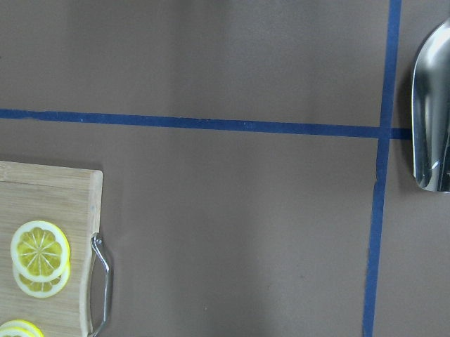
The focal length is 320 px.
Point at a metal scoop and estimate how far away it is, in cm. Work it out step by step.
Pixel: (430, 103)
Opposite edges: (430, 34), (430, 190)
Span in the image = 190 - 34 = 156 px
Actual span ≈ 12.6 cm
Depth = focal length × actual span / span in the image = 320 × 12.6 / 156 = 25.8 cm
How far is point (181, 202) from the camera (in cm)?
31.3
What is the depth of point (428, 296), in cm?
29.0
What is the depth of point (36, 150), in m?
0.327
